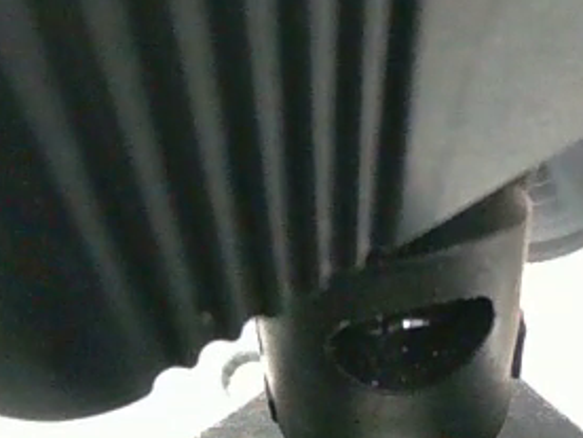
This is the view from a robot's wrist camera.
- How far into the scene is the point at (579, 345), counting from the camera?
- 35.7 cm
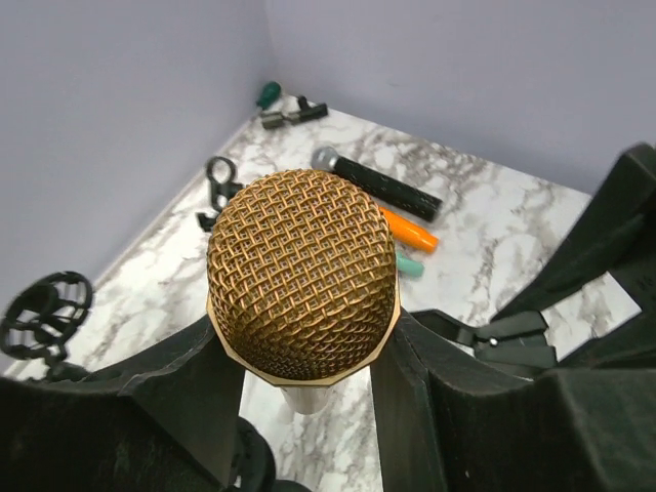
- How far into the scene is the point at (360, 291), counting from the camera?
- 8.9 cm
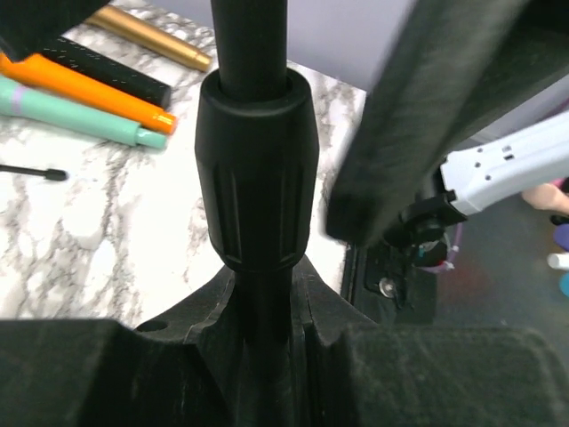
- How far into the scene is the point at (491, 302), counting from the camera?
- 53.1 cm
